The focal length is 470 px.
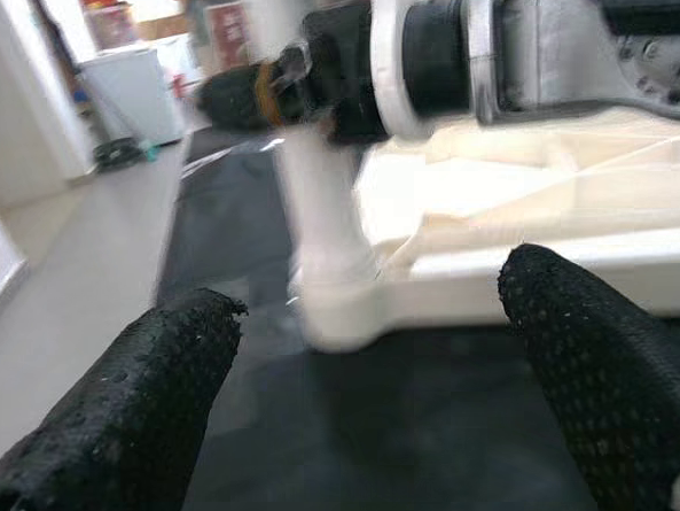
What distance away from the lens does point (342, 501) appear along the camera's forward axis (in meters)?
0.207

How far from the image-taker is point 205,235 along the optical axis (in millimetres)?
451

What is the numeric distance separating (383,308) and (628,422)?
22.0 centimetres

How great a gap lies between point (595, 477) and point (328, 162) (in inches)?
7.33

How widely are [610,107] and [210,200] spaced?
433 millimetres

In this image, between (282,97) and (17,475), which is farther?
(282,97)

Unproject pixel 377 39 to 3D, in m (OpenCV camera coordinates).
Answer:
(0.014, -0.083, 0.182)

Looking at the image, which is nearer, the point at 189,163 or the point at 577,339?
the point at 577,339

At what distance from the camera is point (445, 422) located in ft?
0.756

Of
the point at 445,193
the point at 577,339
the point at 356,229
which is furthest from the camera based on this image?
the point at 445,193

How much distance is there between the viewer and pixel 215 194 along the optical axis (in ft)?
1.762

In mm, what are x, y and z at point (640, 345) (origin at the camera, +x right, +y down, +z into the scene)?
(41, 12, 64)

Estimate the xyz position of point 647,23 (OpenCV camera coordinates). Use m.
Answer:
(0.097, -0.073, 0.148)

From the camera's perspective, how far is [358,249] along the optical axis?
26.3cm

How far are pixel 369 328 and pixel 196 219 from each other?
276mm

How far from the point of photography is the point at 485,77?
0.176 metres

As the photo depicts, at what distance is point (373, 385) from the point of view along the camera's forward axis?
25.9cm

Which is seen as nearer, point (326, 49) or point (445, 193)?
point (326, 49)

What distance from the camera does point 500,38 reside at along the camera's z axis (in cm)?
17.0

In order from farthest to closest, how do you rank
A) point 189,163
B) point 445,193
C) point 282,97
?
1. point 189,163
2. point 445,193
3. point 282,97

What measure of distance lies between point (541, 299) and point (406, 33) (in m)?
0.137

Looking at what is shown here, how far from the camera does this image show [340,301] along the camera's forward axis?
0.878ft

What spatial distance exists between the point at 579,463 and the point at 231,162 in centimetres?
59.9
